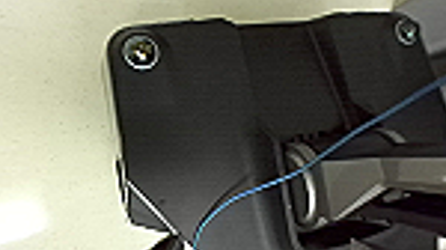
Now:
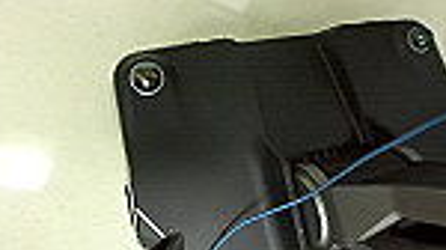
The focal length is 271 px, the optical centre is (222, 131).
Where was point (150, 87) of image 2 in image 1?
[143, 62]
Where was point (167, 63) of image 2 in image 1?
[162, 39]
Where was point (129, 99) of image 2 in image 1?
[122, 73]
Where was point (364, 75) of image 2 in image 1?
[354, 63]
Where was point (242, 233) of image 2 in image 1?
[231, 209]
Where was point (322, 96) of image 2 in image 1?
[313, 82]
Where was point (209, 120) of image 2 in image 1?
[203, 98]
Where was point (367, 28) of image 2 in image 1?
[359, 18]
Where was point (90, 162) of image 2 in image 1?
[77, 141]
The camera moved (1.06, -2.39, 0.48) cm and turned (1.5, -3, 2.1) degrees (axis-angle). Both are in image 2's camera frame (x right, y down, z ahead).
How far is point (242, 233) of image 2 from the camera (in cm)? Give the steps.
Match in image 1: (231, 209)
Lens distortion: small
Without the rotation = (231, 209) rotated by (-1.5, 3, -2.1) degrees = (248, 216)
Disparity in y = 216 - 233 = -17 px
Pixels from centre = 216 - 131 = 85 px
Depth = (focal length * move down - pixels from centre * move ahead) / disparity = (271 * (-2.39) - 85 * 0.48) / (-17) = (-647.69 - 40.8) / (-17) = -688.49 / (-17) = 40.5 cm
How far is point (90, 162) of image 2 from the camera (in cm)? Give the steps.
Match in image 1: (77, 141)
Lens distortion: small
Without the rotation = (77, 141) rotated by (-1.5, 3, -2.1) degrees = (95, 153)
Disparity in y = 153 - 162 = -9 px, too small to triangulate
Depth by eye: about 67.6 cm
